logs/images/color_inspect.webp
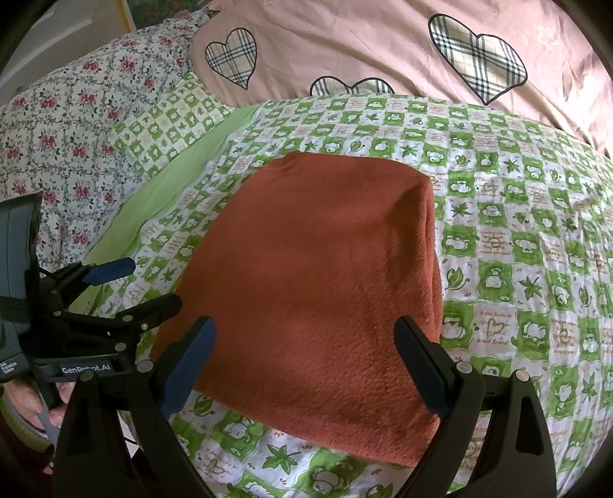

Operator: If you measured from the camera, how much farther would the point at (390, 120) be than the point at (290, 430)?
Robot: Looks like 21.5 cm.
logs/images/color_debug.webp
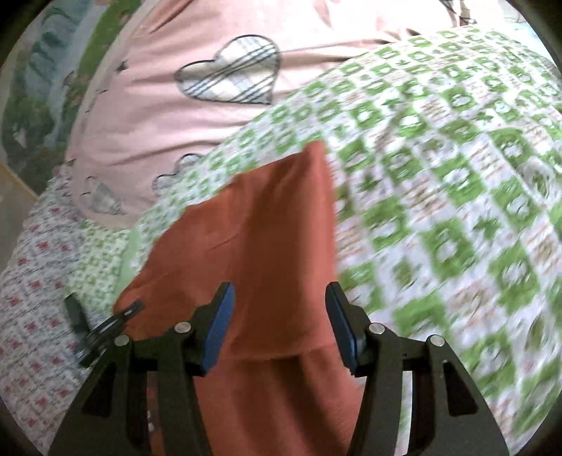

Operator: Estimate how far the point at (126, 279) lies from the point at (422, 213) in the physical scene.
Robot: Somewhere around 70.7 cm.
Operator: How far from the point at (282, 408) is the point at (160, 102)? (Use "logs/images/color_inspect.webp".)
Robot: Roughly 74.9 cm in a straight line.
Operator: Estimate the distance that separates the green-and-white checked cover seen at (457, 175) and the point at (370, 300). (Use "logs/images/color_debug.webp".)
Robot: Approximately 12.9 cm.
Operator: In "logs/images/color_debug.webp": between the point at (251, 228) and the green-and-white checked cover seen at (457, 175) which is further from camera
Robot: That's the point at (251, 228).
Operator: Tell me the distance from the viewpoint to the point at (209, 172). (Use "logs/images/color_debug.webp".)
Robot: Looks like 40.9 cm.
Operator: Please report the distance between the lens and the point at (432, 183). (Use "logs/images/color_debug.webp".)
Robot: I'd estimate 14.4 cm.
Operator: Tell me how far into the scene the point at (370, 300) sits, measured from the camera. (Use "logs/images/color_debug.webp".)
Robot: Estimated at 14.7 cm.
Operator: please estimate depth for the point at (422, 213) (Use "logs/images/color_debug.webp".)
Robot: That's 14.4 cm.
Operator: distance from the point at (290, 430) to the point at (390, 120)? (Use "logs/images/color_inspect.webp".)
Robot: roughly 42.4 cm
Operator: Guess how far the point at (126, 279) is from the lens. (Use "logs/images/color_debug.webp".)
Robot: Depth: 52.3 cm.
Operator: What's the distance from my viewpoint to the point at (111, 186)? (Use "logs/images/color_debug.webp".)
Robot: Close to 47.7 cm.
